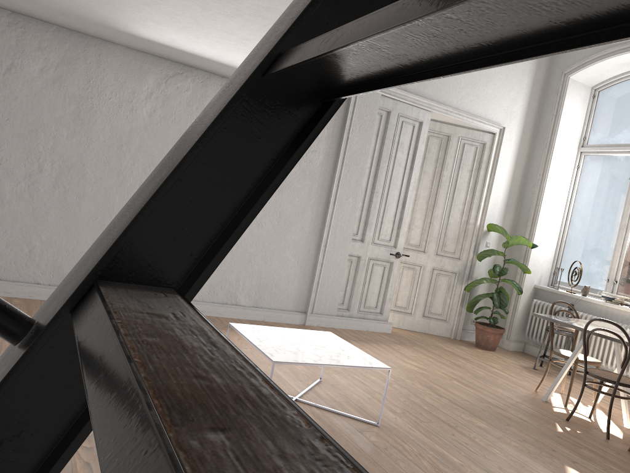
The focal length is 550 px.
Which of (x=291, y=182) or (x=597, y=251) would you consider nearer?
(x=291, y=182)

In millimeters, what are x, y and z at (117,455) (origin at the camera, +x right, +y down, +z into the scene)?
(-74, 80, 203)

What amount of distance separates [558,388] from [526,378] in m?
0.33

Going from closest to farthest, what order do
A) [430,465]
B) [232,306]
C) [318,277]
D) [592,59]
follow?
1. [430,465]
2. [232,306]
3. [318,277]
4. [592,59]

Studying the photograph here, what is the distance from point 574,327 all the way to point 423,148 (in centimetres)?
295

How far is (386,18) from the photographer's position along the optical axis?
1.01 ft

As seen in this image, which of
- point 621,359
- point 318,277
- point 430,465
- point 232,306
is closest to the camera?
point 430,465

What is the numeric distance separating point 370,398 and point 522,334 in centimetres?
416

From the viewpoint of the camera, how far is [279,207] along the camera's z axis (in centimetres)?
603

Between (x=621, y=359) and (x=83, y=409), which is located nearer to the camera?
(x=83, y=409)

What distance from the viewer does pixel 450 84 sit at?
22.4 ft

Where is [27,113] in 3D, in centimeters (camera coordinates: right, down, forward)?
(-254, -113, 483)

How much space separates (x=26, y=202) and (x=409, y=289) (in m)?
4.69

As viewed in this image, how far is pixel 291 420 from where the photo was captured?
0.75 ft

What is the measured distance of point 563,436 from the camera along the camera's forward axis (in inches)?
163

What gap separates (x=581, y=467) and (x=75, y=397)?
12.9 ft

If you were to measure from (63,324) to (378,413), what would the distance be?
3.63 metres

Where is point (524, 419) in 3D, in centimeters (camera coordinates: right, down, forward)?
(169, 143, 439)

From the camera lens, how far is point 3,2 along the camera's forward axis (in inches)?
175

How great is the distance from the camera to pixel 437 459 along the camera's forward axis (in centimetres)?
323

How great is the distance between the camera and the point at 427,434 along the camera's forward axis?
3.61 meters

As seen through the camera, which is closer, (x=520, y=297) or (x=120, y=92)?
(x=120, y=92)

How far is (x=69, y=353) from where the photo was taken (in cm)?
44
